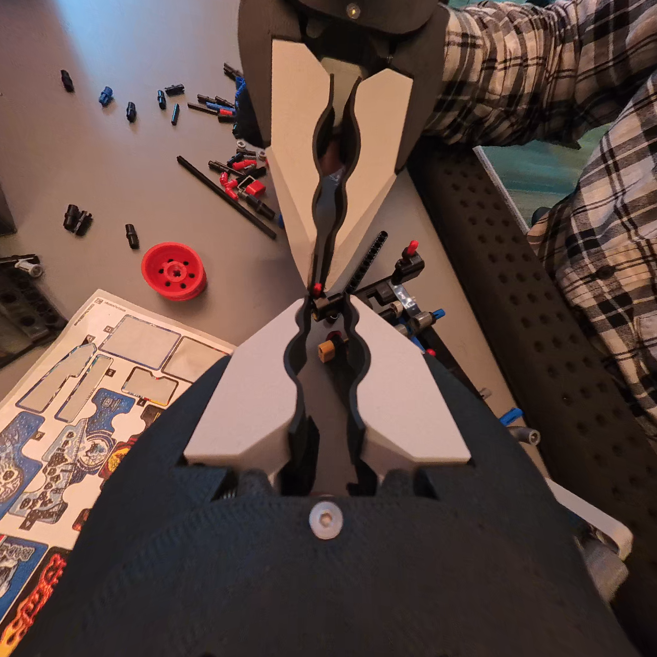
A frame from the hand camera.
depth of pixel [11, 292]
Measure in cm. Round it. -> 14 centimetres
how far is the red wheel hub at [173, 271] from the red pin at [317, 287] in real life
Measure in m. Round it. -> 0.09 metres
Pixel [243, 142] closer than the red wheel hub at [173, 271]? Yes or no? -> No
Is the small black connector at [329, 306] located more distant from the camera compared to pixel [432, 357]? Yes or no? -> Yes
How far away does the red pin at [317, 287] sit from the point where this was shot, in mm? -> 136 millimetres
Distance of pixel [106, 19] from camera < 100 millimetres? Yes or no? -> No
